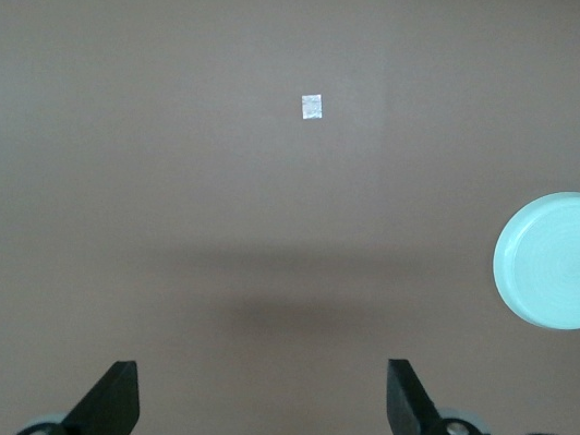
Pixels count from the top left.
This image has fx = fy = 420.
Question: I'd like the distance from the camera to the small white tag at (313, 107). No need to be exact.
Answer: 53 cm

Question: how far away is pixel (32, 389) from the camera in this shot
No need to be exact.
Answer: 59 cm

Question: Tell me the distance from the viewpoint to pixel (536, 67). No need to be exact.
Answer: 51 cm

